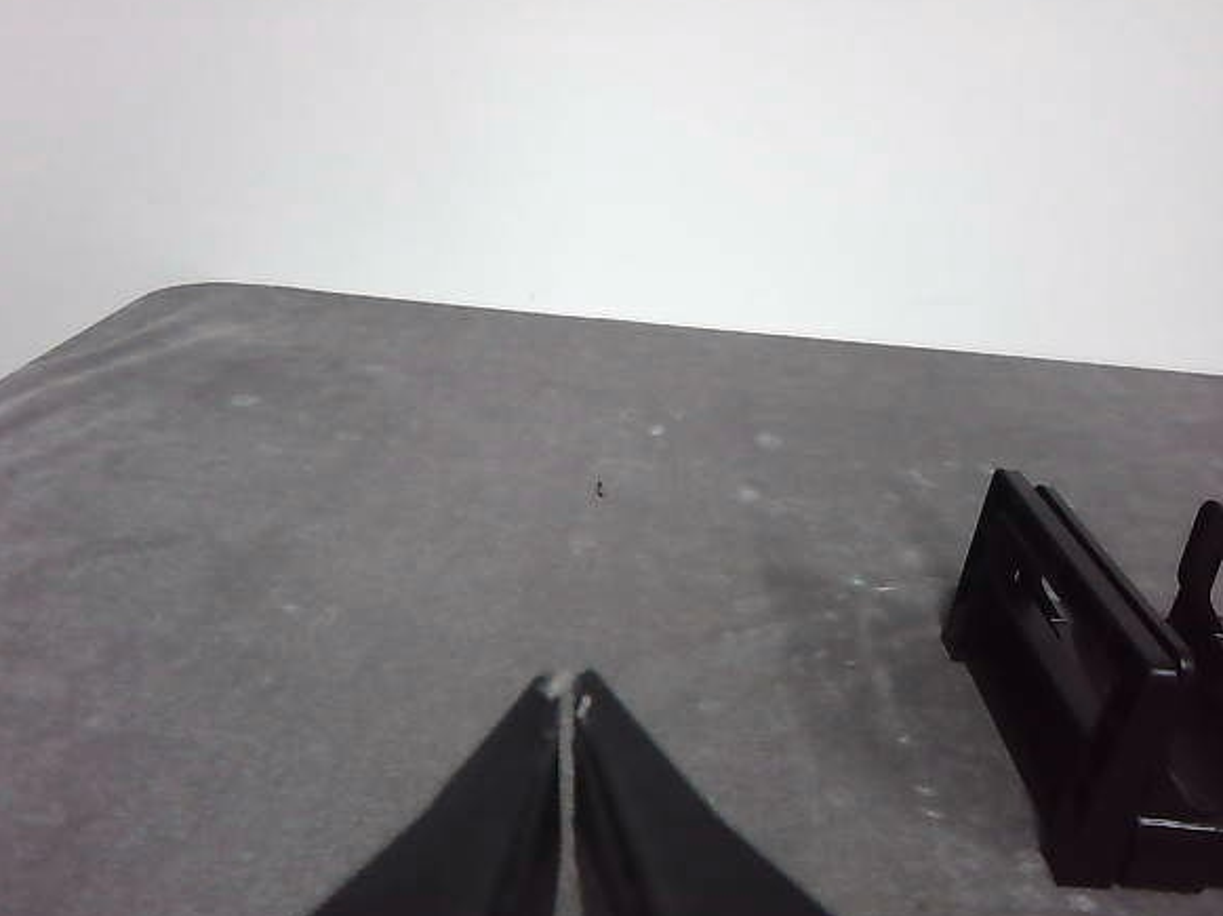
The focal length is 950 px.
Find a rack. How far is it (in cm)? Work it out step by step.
Pixel: (1076, 693)
Endpoints: (1083, 523), (1083, 885)
Span in the image = 885 - 523 = 362 px
Actual span ~ 11.1 cm
Distance from the camera = focal length * actual span / span in the image = 950 * 11.1 / 362 = 29.1 cm
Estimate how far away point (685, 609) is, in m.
0.398
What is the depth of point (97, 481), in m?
0.465
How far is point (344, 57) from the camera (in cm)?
67.4
